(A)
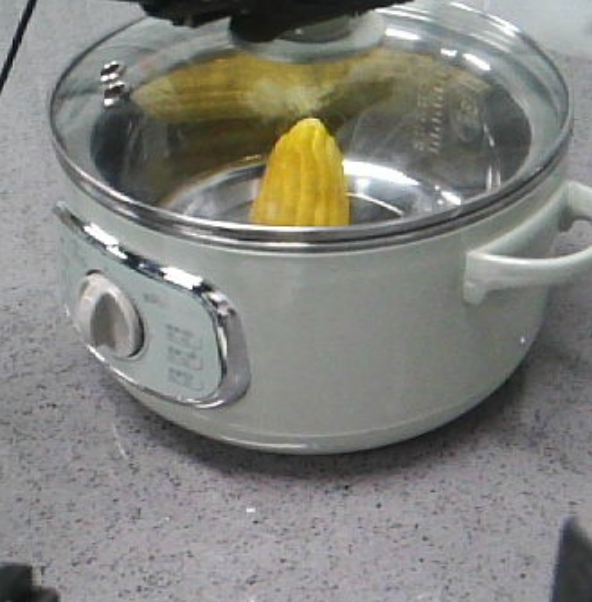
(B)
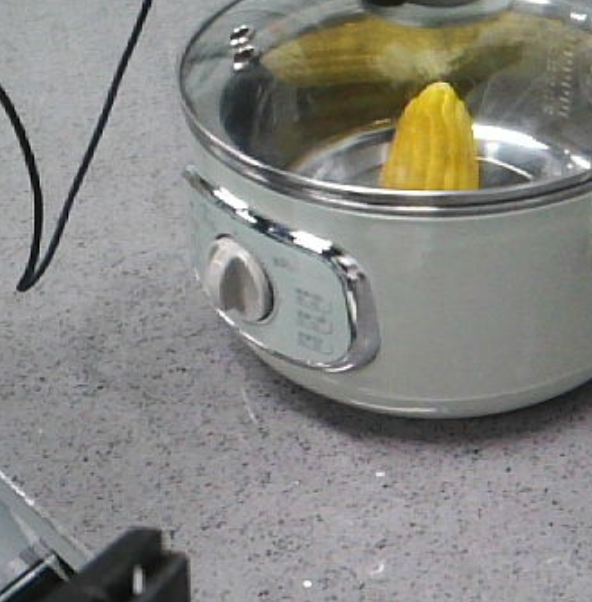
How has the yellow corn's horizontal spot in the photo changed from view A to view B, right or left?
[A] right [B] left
[A] right
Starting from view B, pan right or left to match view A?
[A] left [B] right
[B] right
